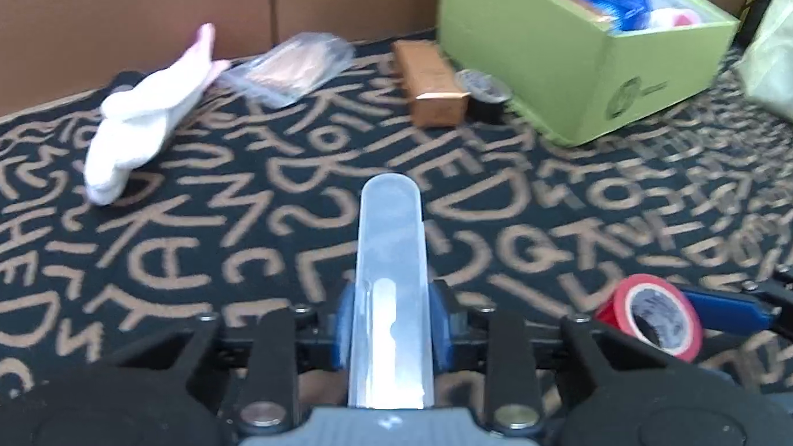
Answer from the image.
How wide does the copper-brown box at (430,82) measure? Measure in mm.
Best guess: 35 mm.
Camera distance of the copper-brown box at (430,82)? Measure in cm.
I'd say 27.4 cm.
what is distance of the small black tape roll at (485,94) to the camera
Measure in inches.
Maybe 11.1 in.
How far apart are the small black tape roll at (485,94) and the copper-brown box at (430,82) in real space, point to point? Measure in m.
About 0.039 m.
